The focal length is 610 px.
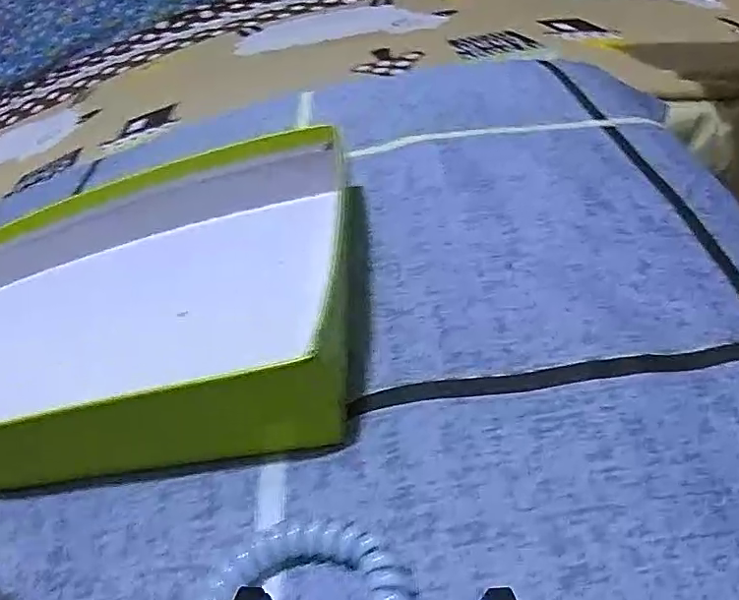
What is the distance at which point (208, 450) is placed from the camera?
15.8cm

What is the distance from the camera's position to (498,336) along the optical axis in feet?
0.59

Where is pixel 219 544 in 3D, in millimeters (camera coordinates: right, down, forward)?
(-39, 61, 141)

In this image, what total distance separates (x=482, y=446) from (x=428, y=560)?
0.04 meters

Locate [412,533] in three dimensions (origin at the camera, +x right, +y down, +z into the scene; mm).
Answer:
(10, 54, 134)

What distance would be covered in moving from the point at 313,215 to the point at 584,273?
0.385 ft

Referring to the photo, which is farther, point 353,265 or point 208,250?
point 208,250

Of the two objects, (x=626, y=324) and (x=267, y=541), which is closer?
(x=267, y=541)

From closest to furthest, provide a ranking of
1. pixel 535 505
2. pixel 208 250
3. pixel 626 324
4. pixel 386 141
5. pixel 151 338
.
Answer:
pixel 535 505
pixel 626 324
pixel 151 338
pixel 208 250
pixel 386 141

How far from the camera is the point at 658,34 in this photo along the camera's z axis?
0.65 m

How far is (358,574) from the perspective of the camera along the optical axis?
0.13 meters

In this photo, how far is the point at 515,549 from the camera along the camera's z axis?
12.5 centimetres

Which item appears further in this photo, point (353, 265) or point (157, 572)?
point (353, 265)

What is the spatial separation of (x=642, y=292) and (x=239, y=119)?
0.28 metres

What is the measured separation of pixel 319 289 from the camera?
0.710 feet

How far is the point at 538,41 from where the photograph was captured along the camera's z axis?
0.65 m

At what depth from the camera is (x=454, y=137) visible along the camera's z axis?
0.967 ft

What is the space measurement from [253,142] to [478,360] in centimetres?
15.0

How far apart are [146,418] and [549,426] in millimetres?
106

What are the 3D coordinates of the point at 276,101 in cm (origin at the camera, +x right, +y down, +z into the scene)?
(-6.1, -13.6, 39.2)

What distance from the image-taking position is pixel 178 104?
28.45 inches

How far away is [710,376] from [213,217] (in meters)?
0.22

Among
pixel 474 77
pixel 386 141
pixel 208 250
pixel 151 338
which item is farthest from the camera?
pixel 474 77
